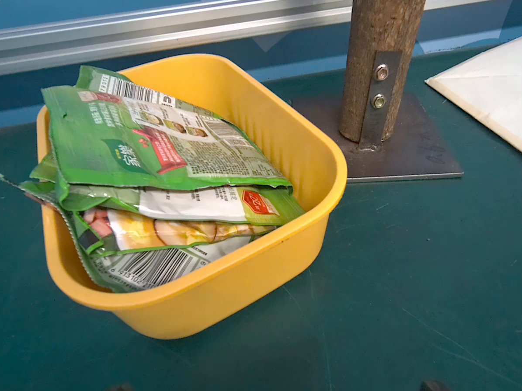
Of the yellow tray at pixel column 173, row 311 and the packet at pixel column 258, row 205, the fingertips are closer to the yellow tray.
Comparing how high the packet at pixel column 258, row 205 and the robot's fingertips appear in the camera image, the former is higher.
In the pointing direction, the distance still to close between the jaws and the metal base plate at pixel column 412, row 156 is 187mm.
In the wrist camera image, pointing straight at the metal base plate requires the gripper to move up.
